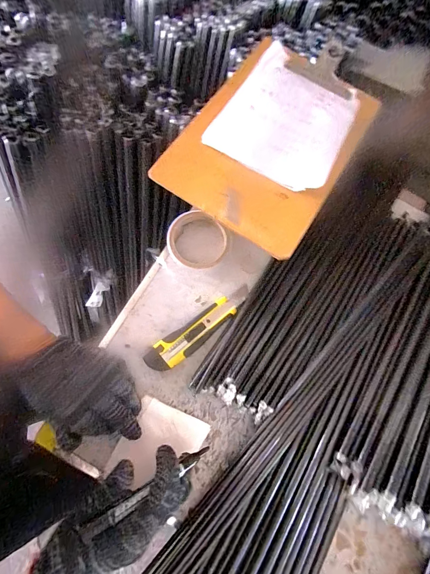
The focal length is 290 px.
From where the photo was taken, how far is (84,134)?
581 mm

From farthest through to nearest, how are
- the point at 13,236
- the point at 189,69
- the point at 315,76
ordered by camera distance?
the point at 13,236 → the point at 189,69 → the point at 315,76

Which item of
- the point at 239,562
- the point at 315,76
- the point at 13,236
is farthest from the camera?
the point at 13,236

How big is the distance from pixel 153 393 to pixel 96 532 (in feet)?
0.485

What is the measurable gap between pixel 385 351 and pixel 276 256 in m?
0.209

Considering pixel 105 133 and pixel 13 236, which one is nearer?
pixel 105 133

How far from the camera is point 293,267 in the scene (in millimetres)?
420

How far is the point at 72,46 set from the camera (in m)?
0.587

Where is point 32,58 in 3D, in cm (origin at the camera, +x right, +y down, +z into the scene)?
(-35.3, -44.2, 55.2)

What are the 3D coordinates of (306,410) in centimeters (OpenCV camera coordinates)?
(11.4, 15.4, 35.5)

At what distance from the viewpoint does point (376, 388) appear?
365 millimetres

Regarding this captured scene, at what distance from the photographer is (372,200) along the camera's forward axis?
0.450m

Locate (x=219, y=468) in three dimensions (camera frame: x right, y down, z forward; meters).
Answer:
(0.006, 0.229, 0.359)

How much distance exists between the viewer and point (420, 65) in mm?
595

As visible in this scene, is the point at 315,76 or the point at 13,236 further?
the point at 13,236

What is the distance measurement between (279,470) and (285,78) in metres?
0.507

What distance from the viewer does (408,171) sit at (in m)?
0.493

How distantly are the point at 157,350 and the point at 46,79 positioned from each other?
57.5 centimetres

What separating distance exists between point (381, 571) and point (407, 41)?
0.892 m

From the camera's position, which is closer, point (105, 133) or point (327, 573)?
point (327, 573)

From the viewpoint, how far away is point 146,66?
0.602 metres

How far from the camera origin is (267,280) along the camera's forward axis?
42.0 centimetres

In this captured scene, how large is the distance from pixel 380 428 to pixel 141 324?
0.328 m
